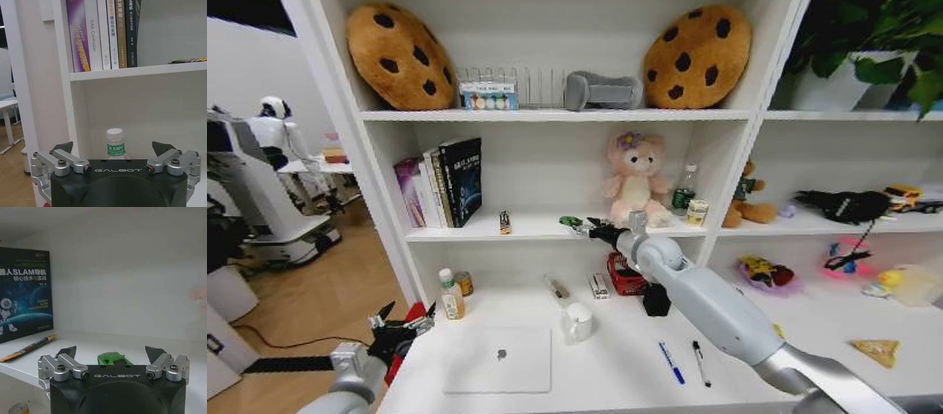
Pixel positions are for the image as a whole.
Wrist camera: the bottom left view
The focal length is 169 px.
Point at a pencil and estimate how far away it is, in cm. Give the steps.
Location: (30, 347)
Edge pixels: (1, 362), (56, 335)
Apparent size = √((56 - 1)² + (362 - 335)²) = 61 px
Real size ≈ 14.2 cm
Depth = focal length × real size / apparent size = 169 × 14.2 / 61 = 39.3 cm
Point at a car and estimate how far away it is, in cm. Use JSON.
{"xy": [113, 359], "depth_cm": 25.8}
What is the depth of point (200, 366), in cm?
25.2
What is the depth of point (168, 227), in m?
0.336
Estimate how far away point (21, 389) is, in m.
0.679
